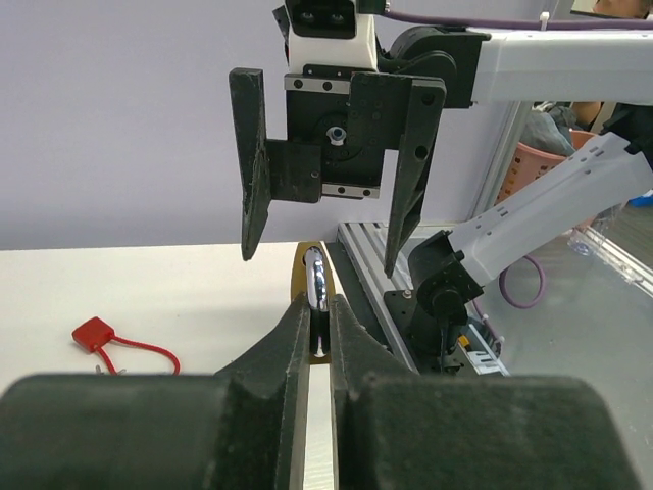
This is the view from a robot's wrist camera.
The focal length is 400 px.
Input: Can you tell if the spot at pixel <505, 107> is more than 2000 millimeters away from the camera?
Output: No.
Input: Out of the spot at pixel <538, 92> and the spot at pixel <540, 194>, which is closer in?
Output: The spot at pixel <538, 92>.
Input: What is the distance between the camera and the spot at pixel <131, 334>?
Output: 492 millimeters.
Input: Camera-to-spot at pixel <535, 321> range?
Output: 612 millimeters.
Input: Need depth of the spot at pixel <212, 151> from the camera.
Output: 648 millimeters.
Input: Find the depth of the spot at pixel <406, 93>.
Output: 254 millimeters.
Input: Estimate the real-world distance between the spot at pixel <535, 321> and the spot at pixel <131, 334>.
Output: 580 millimeters.
